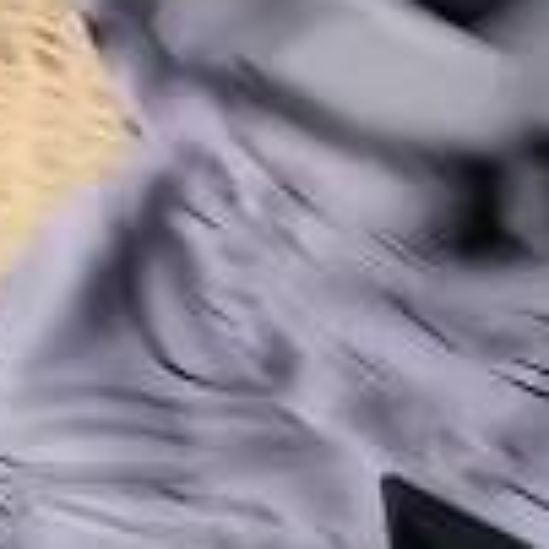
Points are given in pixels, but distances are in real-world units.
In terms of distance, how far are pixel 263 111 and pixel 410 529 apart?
23.0 cm

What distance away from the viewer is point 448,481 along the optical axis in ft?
1.169

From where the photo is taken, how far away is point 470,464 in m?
0.353

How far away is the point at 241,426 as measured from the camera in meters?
0.395

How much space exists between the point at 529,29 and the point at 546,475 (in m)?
0.119

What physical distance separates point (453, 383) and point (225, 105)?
0.380 feet

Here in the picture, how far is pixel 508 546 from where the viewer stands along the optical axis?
16.9cm

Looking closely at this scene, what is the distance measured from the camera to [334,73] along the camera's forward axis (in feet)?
1.249

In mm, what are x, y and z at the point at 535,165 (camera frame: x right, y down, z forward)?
(69, -29, 346)

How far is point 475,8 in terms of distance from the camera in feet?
1.170

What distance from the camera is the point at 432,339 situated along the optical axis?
361 millimetres

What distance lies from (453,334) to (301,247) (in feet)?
0.185

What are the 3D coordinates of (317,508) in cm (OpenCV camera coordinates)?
(1.3, 7.1, 37.8)

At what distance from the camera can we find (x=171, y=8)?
0.415 meters

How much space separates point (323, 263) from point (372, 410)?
0.153 ft

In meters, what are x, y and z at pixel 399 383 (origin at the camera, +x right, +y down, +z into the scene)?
(0.036, 0.032, 0.367)

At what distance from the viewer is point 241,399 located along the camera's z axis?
0.396 meters

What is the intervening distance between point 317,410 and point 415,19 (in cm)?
11.7
